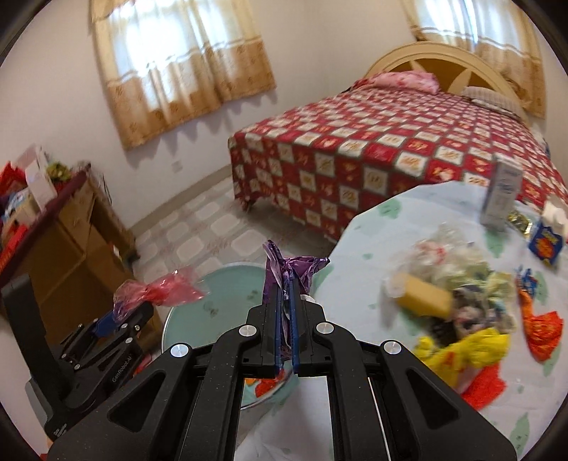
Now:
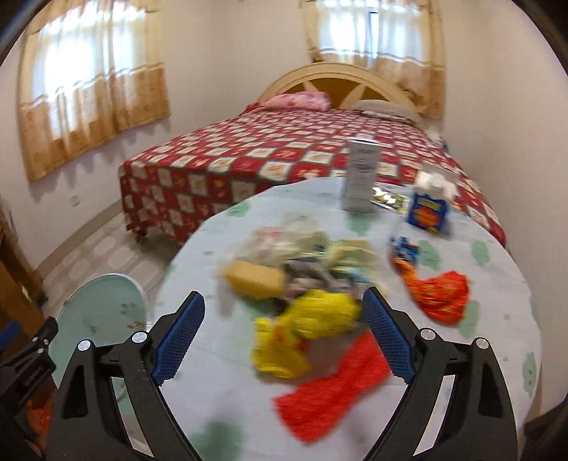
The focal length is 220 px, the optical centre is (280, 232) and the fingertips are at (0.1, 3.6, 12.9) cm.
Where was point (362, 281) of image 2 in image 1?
[504, 313]
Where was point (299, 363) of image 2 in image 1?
[451, 381]
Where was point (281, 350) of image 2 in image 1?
[446, 371]
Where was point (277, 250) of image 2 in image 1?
[445, 271]
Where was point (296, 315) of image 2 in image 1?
[473, 348]
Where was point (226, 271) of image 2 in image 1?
[395, 285]
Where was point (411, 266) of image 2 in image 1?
[531, 299]
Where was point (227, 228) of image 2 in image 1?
[382, 230]
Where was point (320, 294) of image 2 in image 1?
[493, 333]
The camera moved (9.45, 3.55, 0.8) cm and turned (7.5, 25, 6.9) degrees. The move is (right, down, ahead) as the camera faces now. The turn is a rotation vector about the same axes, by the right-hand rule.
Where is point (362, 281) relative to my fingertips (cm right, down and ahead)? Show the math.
Match in image 1: (504, 313)
Lens distortion: too large to triangulate
Depth by eye ≈ 20.1 cm
Right of the camera ≈ 8.0 cm
Down from the camera ≈ 4.8 cm
Offset = (right, down, depth) - fingertips = (8.0, 4.8, 20.1) - (0.1, 3.6, 12.9) = (7.9, 1.2, 7.2) cm
If I closed now, would that point be between the fingertips? no
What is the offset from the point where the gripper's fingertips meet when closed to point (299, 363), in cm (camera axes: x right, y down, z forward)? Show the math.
Match in image 1: (451, 381)
Lens distortion: too large to triangulate
Depth by eye ≈ 14.8 cm
Right of the camera ≈ 1.4 cm
Down from the camera ≈ 10.1 cm
Offset = (right, down, depth) - fingertips = (1.4, 10.1, 14.8) - (0.1, 3.6, 12.9) = (1.3, 6.5, 1.9) cm
If I closed now, would that point be between the fingertips? no
